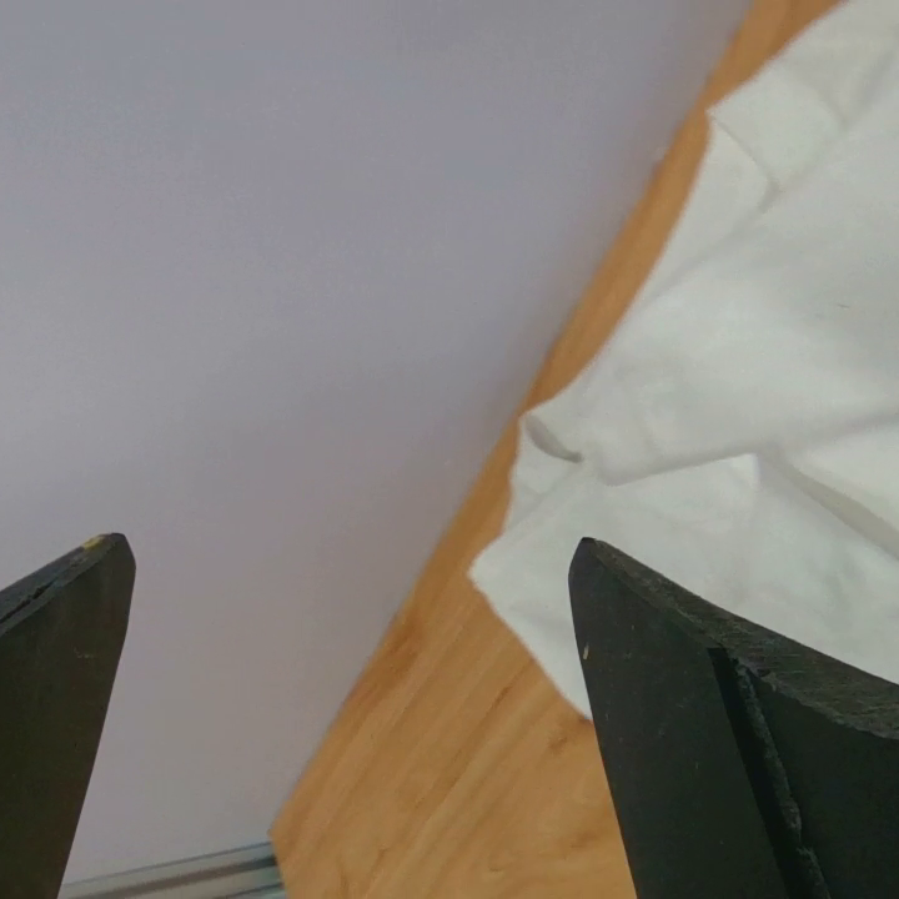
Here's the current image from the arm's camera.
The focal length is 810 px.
With respect to the gripper tips, the lateral displacement of the white cloth located at (840, 435) is 16.0 cm to the right.
Depth-wise, along the approach, the white cloth located at (840, 435) lies in front of the fingers by 9.7 cm.
